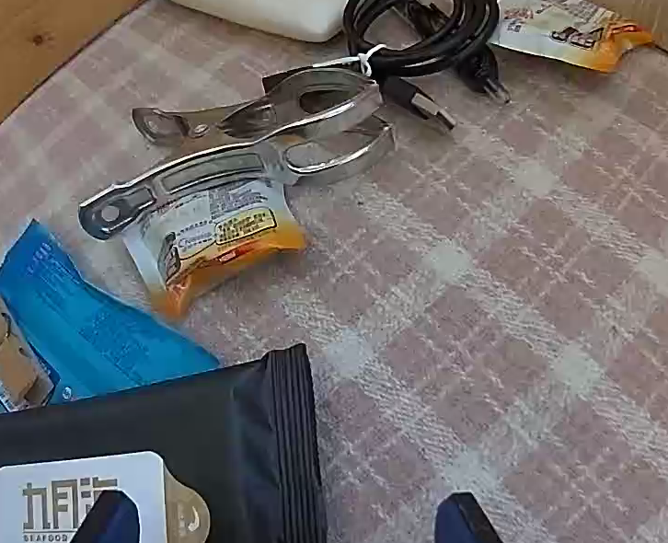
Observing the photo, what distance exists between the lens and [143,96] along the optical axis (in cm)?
24.1

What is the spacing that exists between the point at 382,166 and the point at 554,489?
11.1cm

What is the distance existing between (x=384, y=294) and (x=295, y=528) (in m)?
0.069

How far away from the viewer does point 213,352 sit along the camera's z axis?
16.5cm

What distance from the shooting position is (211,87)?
0.228 meters

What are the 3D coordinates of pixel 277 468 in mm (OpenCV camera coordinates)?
(-13, 48, 132)

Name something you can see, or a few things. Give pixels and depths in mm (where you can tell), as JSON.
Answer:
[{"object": "blue packet", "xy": [100, 329], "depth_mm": 175}, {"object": "coiled black cable", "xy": [422, 16]}, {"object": "pink checked cloth", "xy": [560, 310], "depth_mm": 144}, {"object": "orange sachet", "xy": [220, 241], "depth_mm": 164}]

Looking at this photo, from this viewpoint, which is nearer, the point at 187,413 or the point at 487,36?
the point at 187,413

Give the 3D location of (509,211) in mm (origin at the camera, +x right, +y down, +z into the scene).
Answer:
(52, -19, 163)

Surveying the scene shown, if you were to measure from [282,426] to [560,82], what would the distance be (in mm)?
149

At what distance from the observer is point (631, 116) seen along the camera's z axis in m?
0.168

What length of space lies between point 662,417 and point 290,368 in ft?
0.322

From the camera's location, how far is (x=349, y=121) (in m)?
0.164

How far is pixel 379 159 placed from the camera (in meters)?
0.184

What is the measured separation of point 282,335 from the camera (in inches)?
6.38

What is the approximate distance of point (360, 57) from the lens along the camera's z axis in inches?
7.24

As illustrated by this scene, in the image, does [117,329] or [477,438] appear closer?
[477,438]

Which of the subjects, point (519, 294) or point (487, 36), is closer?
point (519, 294)
